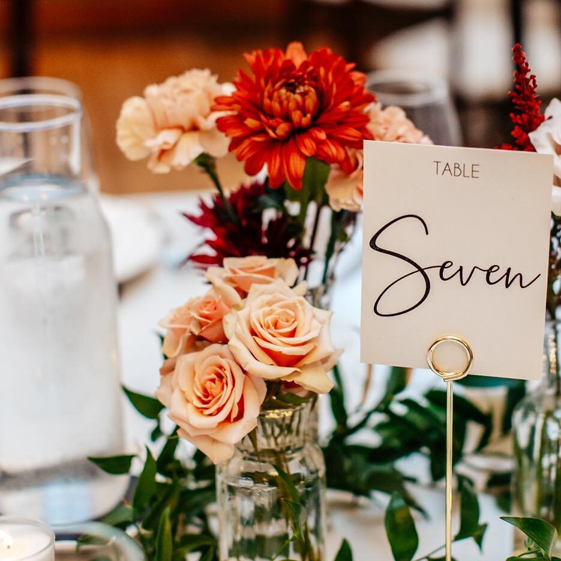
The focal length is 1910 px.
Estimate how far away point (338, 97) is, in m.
1.01
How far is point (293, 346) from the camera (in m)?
0.97
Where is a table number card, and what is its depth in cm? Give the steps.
Location: (453, 254)
Endpoints: (438, 146), (473, 372)
Size in the image = sqrt((473 - 438)^2 + (372 - 146)^2) = 229 px
Physical size ≈ 11.9 cm
Depth = focal length * physical size / size in the image = 1910 * 11.9 / 229 = 99.3 cm
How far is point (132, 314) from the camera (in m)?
1.48
